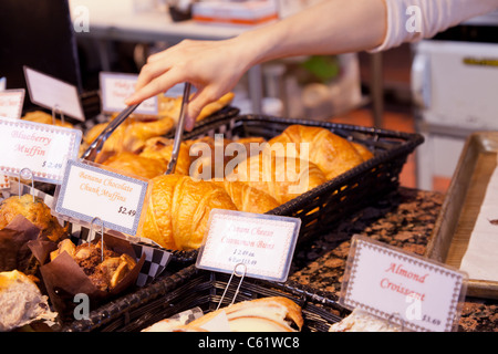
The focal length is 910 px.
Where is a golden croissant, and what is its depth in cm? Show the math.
Position in the image: (318, 148)
Edge pixels: (273, 137), (362, 162)
Span in the image = √((362 − 273)² + (162 − 137)²) = 92 px
Real span ≈ 12.2 cm
Distance from the camera = focal length × real span ÷ span in the image = 910 × 12.2 ÷ 92 = 120.7 cm
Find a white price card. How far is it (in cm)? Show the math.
Position in the image: (402, 287)
Edge pixels: (346, 267), (460, 309)
Span in the image = √((460 − 346)² + (309 − 267)²) = 121 px
Real span ≈ 11.2 cm
Distance from the camera = focal length × real span ÷ span in the image = 910 × 11.2 ÷ 121 = 84.2 cm
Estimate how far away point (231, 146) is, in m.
1.250
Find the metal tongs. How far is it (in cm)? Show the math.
Position in the image: (123, 117)
Edge pixels: (82, 155), (184, 122)
Span in the image = √((184 − 82)² + (155 − 122)²) = 107 px
Real span ≈ 13.3 cm
Distance from the camera = focal length × real span ÷ span in the image = 910 × 13.3 ÷ 107 = 113.1 cm
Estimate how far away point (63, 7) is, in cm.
154.0
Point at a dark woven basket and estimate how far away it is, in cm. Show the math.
Position in the image: (204, 298)
Edge pixels: (62, 329), (334, 295)
Span in the image = √((334 − 62)² + (329 − 295)²) = 274 px
Real span ≈ 27.1 cm
Distance from the camera = focal length × real span ÷ span in the image = 910 × 27.1 ÷ 274 = 90.0 cm
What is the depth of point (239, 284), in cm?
90.5
